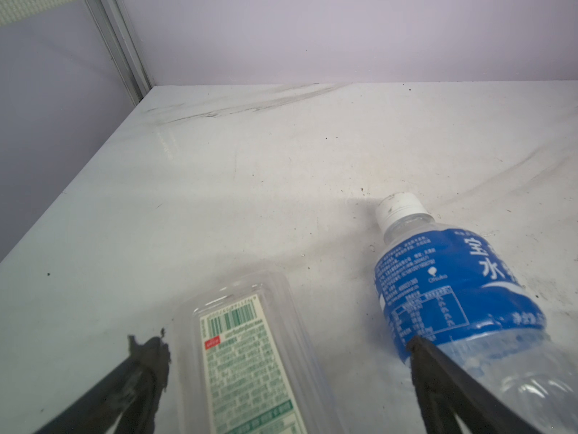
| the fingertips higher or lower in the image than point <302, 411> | higher |
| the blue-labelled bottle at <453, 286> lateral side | right |
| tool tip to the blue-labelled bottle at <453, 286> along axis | 2 cm |
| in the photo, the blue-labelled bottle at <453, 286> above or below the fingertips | above |
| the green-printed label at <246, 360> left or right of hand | left |
